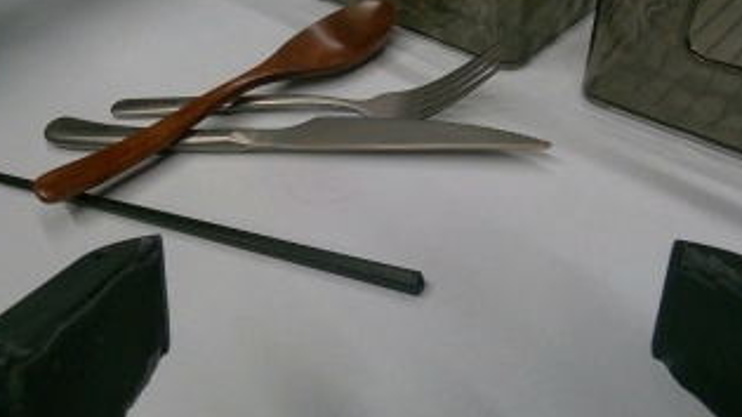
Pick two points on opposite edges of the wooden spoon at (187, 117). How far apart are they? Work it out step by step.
Actual size: about 17.5 cm
Opposite edges: (36, 193), (394, 14)
Size in the image = sqrt((394 - 36)^2 + (193 - 14)^2) = 400 px
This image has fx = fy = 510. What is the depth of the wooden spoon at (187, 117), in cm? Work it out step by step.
Depth = focal length * actual size / size in the image = 510 * 17.5 / 400 = 22.3 cm
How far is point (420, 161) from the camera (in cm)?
19.8
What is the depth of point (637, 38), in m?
0.177
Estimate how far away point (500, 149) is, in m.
0.189
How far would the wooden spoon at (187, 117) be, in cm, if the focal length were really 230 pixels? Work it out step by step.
Depth = focal length * actual size / size in the image = 230 * 17.5 / 400 = 10.1 cm
